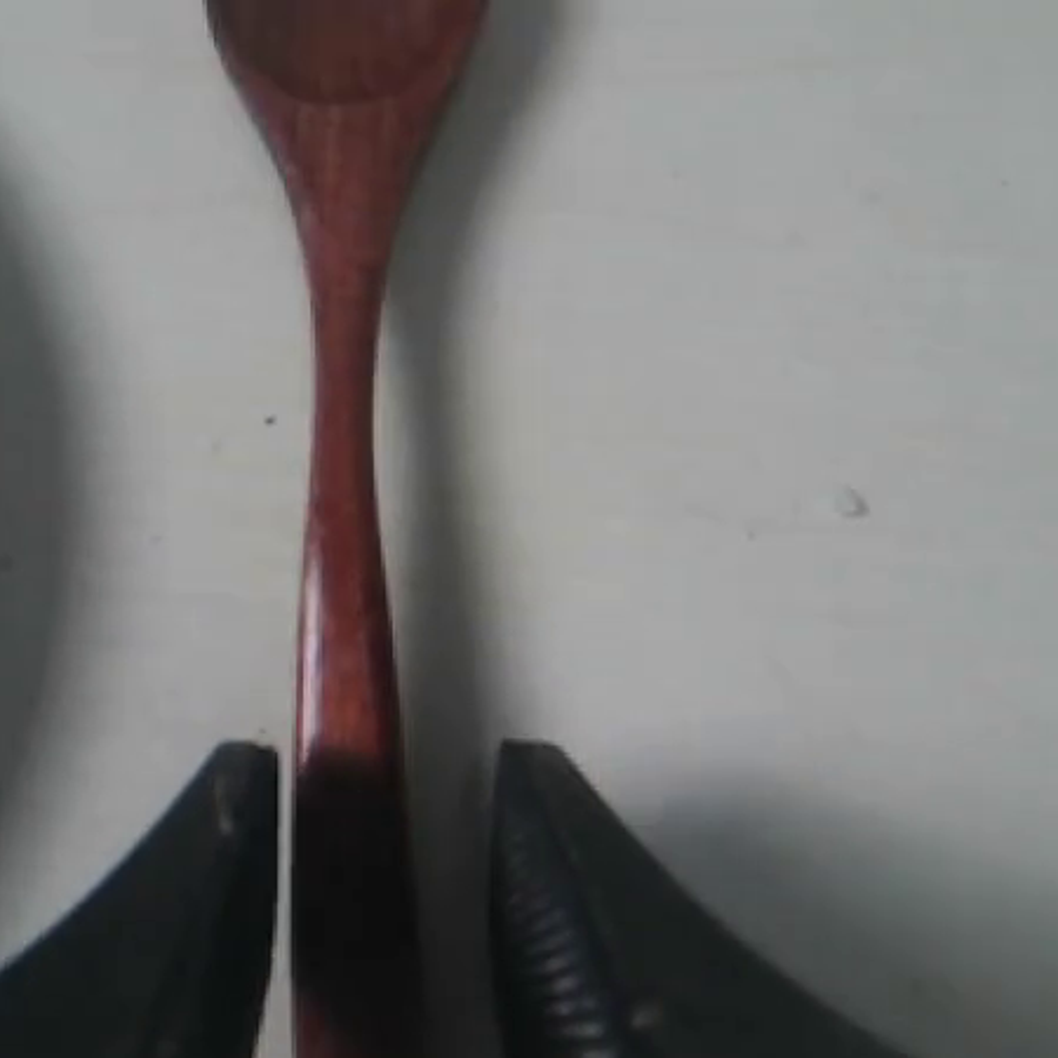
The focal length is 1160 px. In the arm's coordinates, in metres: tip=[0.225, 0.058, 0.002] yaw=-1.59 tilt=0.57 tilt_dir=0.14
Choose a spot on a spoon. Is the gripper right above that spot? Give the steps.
Spoon: at (344, 81)
Spot straight below the gripper: (393, 823)
Error right in the image ≈ -0.009 m
Error up in the image ≈ 0.093 m
Image right, in the arm's axes = (cos(yaw), sin(yaw)) = (cos(-1.59), sin(-1.59)) = (-0.019, -1.000)
Image up, in the arm's axes = (-sin(yaw), cos(yaw)) = (1.000, -0.019)
Move = error right × image right + error up × image up = -0.009 × (-0.019, -1.000) + 0.093 × (1.000, -0.019) = (0.093, 0.007) m
New position = tip + move = (0.225, 0.058) + (0.093, 0.007) = (0.318, 0.065) m
Distance to move = √(0.093² + 0.007²) = 0.093 m
Lined up (within 0.02 m)? 0.093 ≥ 0.02, so no
